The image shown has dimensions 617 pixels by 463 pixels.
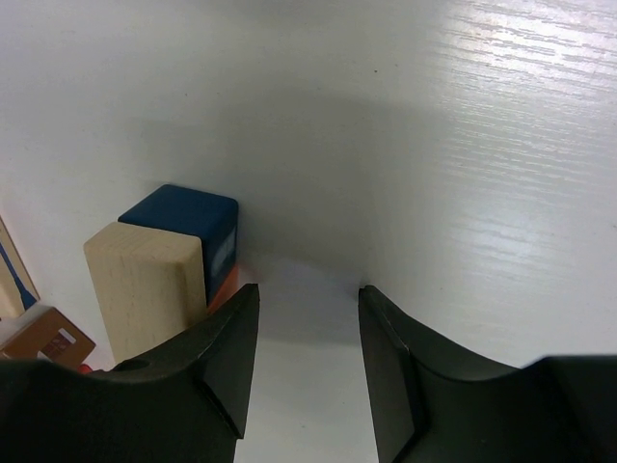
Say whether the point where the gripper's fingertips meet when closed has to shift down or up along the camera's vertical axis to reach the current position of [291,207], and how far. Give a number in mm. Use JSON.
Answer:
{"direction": "up", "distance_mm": 32}

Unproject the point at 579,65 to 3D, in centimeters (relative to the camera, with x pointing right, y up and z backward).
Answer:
(7.1, 4.6, -10.1)

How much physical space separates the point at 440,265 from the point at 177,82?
110mm

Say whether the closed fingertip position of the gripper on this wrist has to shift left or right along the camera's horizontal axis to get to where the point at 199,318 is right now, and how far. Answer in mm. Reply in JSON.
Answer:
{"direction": "left", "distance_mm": 35}

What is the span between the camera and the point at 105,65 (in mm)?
124

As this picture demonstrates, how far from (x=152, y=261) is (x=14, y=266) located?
4.49 inches

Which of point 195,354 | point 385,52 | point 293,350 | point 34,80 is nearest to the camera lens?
point 195,354

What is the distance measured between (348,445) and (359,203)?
14.2 centimetres

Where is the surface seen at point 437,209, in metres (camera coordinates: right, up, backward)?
(0.041, 0.009, -0.129)

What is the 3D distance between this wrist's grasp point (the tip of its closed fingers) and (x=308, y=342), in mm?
34

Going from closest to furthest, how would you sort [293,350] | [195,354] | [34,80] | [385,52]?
1. [195,354]
2. [385,52]
3. [34,80]
4. [293,350]

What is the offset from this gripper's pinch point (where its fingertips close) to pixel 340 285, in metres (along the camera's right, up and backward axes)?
(0.013, 0.002, -0.002)

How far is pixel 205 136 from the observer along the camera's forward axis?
13.0cm

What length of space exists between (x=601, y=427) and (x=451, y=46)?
3.99 inches

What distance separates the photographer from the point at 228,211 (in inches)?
5.24

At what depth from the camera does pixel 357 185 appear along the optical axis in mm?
129

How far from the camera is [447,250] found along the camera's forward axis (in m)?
0.136

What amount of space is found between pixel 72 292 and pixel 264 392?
0.106m

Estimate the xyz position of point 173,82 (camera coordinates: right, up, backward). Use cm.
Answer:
(-4.6, 5.0, -12.3)

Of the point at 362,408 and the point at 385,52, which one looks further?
the point at 362,408

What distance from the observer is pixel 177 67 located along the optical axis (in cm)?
12.0

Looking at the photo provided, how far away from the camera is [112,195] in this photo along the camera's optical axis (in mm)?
149

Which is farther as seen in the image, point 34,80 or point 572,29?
point 34,80

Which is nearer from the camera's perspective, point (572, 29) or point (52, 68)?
point (572, 29)

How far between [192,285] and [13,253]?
0.383 feet

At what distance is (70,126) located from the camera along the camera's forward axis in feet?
0.449

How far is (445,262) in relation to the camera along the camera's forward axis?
0.138m
